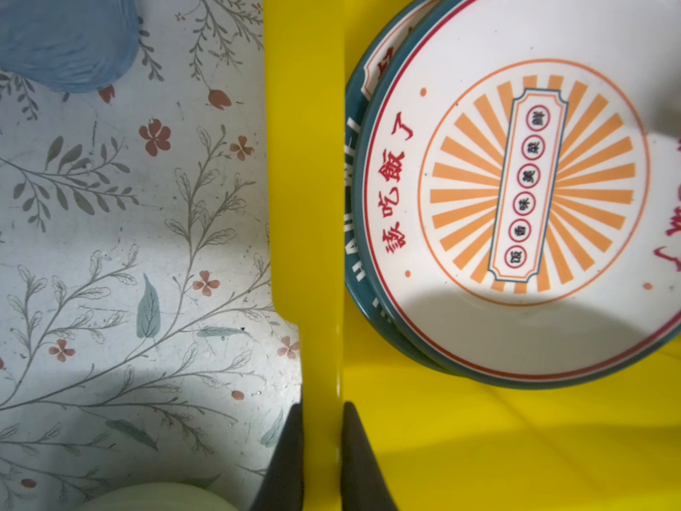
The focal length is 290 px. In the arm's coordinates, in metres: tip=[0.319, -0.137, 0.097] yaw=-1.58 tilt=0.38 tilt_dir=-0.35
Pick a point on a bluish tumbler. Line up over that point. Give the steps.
Bluish tumbler: pixel (66, 43)
Spot straight below the gripper: (318, 422)
Offset right in the image ≈ -0.094 m
Offset up in the image ≈ 0.127 m
Image right, in the arm's axes = (cos(yaw), sin(yaw)) = (cos(-1.58), sin(-1.58)) = (-0.009, -1.000)
Image up, in the arm's axes = (-sin(yaw), cos(yaw)) = (1.000, -0.009)
Move = offset right · image right + offset up · image up = -0.094 · (-0.009, -1.000) + 0.127 · (1.000, -0.009) = (0.128, 0.093) m
Goal = tip + move = (0.319, -0.137) + (0.128, 0.093) = (0.447, -0.044) m
Distance to move = √(0.128² + 0.093²) = 0.158 m
Lined up already (within 0.02 m)? 0.158 ≥ 0.02, so no
